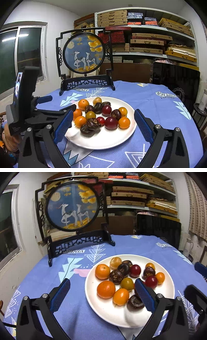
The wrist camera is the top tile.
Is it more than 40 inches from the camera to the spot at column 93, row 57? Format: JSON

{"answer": false}

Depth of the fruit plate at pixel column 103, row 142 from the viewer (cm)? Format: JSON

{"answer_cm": 17.4}

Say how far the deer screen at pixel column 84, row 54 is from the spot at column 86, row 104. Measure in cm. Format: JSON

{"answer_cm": 36.1}

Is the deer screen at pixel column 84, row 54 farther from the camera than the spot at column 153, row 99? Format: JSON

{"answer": true}

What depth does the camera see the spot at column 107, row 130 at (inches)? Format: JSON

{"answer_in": 8.5}

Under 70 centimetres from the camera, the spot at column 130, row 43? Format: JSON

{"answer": false}

